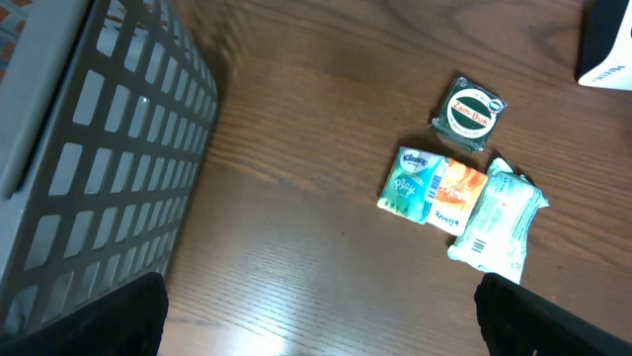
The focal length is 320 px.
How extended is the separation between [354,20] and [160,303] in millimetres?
384

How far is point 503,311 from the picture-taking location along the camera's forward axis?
79 mm

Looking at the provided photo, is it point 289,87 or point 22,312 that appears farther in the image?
point 289,87

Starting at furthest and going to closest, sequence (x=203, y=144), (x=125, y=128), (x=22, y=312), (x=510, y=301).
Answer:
(x=203, y=144)
(x=125, y=128)
(x=22, y=312)
(x=510, y=301)

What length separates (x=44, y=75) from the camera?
5.08 inches

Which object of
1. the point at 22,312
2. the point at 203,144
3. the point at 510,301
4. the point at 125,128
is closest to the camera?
the point at 510,301

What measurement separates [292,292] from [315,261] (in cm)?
4.5

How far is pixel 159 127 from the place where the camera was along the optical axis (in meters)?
0.243

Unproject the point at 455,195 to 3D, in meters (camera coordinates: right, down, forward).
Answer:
(0.150, 0.018, 0.350)

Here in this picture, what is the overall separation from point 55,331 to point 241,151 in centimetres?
33.0

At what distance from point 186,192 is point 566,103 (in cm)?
45.4

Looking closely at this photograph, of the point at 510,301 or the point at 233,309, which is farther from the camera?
the point at 233,309

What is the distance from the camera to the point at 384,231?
0.379 m

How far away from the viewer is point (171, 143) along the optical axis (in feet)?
0.893

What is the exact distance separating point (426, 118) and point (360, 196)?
12.2 cm

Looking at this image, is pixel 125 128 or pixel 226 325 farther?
pixel 226 325

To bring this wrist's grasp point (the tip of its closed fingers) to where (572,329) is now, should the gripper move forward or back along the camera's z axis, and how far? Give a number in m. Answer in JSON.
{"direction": "back", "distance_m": 0.033}

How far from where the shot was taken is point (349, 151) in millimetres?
383

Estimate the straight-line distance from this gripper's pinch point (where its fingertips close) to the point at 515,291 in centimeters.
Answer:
5.3

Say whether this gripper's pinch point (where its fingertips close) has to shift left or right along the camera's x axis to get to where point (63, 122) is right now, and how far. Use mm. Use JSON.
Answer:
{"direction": "left", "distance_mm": 114}

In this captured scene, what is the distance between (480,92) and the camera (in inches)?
14.14

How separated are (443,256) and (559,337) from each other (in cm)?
33.6

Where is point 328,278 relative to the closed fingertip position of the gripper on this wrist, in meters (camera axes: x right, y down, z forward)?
(0.012, 0.084, 0.282)

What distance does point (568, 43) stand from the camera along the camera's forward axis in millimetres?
384

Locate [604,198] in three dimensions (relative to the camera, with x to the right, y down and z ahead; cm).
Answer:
(33.9, 2.3, 37.6)

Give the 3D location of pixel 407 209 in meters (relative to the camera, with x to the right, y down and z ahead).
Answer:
(0.094, 0.032, 0.339)

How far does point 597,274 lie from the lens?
14.65 inches
